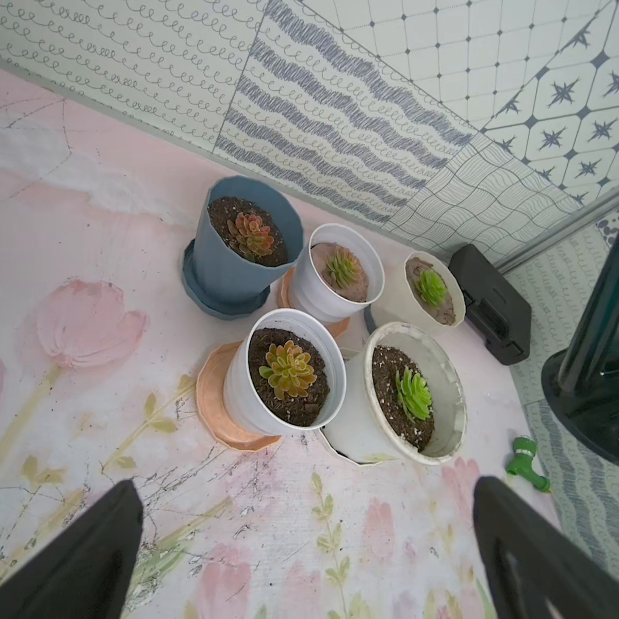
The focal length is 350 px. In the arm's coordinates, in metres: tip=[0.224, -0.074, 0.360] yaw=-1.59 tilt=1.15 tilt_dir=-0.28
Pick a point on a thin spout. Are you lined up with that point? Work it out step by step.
Thin spout: pixel (615, 284)
Where the gripper would land if it went straight down: (138, 543)
Offset right in the image ≈ 0.176 m
Offset up in the image ≈ 0.105 m
Image right, in the arm's axes = (cos(yaw), sin(yaw)) = (cos(-1.59), sin(-1.59)) = (-0.019, -1.000)
Image up, in the arm's axes = (-sin(yaw), cos(yaw)) = (1.000, -0.019)
Move = offset right × image right + offset up × image up = 0.176 × (-0.019, -1.000) + 0.105 × (1.000, -0.019) = (0.102, -0.178) m
Target = tip + move = (0.224, -0.074) + (0.102, -0.178) = (0.326, -0.252) m
Distance to move = √(0.102² + (-0.178)²) = 0.205 m
Lined up (within 0.02 m)? 0.205 ≥ 0.02, so no
